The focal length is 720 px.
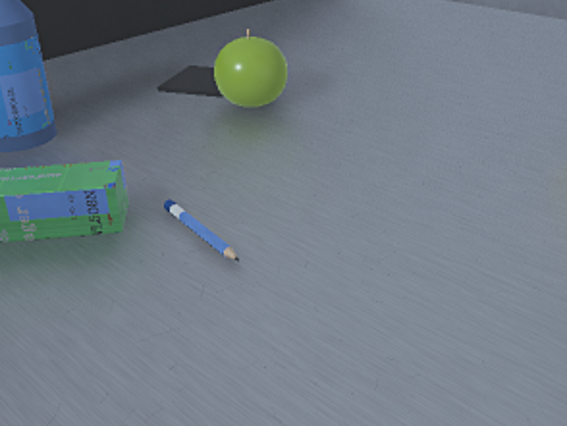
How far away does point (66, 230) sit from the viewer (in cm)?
53.4

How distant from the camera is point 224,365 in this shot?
408 millimetres

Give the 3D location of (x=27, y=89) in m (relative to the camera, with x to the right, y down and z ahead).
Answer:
(-0.233, -0.113, 0.660)

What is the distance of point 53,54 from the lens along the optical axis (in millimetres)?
932

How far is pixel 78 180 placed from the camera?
53.2cm

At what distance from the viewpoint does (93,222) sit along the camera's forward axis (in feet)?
1.749

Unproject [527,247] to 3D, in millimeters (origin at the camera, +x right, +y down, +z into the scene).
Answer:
(170, 24, 496)

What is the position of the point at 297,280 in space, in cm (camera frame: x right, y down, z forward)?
(1.0, 4.4, 47.6)

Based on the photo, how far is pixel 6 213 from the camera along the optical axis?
52.3 cm

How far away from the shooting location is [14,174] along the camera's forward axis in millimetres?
545

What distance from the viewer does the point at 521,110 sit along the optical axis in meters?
0.713

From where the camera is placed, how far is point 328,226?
534 millimetres
